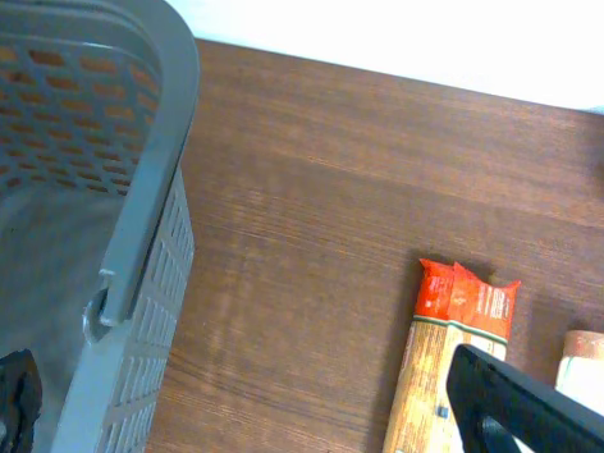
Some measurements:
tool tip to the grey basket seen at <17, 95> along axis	25.2 centimetres.
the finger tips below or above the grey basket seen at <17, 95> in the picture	Below.
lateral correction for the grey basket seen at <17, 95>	Left.
